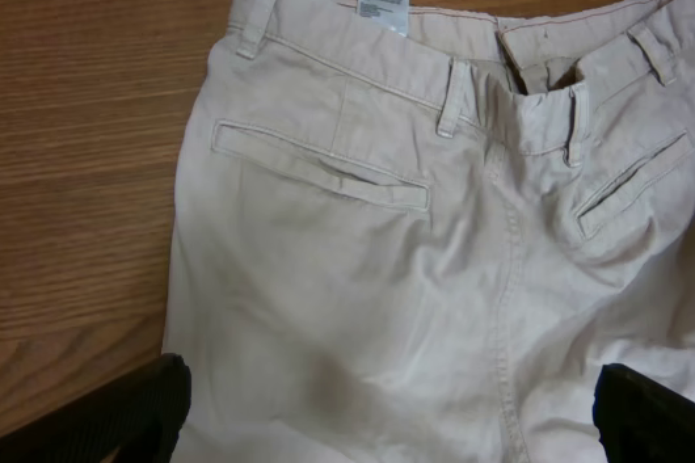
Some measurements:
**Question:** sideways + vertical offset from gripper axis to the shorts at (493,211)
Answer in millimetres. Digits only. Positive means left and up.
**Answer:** (-70, -51)

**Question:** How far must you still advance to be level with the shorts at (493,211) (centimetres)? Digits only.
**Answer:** 20.8

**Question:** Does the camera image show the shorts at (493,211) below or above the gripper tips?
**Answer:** above

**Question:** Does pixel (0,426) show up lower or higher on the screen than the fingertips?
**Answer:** lower

